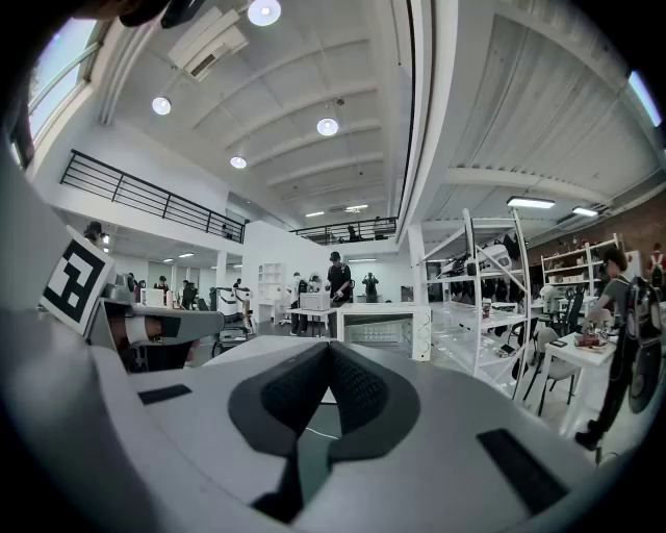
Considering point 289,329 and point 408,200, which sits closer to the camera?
point 408,200

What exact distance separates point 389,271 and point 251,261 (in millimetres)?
5097

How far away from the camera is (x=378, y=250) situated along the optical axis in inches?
211.48

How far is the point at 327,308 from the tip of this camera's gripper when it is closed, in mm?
2417

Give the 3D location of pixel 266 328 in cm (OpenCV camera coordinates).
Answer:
(-165.0, 162.6, 370.3)

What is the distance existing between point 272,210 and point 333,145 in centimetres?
399.9

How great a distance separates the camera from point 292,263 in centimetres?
463.8

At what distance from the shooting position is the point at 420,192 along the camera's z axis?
74.55 inches

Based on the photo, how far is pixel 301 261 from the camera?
461.1 centimetres

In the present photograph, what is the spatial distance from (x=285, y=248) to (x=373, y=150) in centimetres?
473.1

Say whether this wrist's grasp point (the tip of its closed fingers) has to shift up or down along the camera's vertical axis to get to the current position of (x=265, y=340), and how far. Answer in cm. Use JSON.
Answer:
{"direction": "down", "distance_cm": 48.9}

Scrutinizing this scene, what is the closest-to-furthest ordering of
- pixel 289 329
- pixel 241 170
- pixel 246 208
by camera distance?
1. pixel 289 329
2. pixel 241 170
3. pixel 246 208

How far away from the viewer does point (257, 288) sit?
4.864 m

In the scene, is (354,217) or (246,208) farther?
(354,217)

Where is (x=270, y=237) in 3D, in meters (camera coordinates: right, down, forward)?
(-2.065, -0.909, 5.053)

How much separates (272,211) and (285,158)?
8.355 feet

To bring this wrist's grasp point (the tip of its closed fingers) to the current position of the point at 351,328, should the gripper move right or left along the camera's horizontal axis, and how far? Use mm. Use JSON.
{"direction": "right", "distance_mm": 125}

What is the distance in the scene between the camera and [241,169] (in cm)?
537.4

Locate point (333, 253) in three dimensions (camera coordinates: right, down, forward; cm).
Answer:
(3.7, -21.2, 290.2)

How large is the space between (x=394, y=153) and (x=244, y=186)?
18.824 ft

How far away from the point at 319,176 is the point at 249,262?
456.9 cm

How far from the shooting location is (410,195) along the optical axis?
2.453 meters

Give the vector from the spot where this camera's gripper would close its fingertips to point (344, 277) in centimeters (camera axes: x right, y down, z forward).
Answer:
(25.1, 17.5, 273.5)

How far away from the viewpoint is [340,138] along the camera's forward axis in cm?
456.1

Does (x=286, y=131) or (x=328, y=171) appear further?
(x=328, y=171)

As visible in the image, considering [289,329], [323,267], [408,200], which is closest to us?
[408,200]

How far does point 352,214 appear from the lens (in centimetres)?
824.5
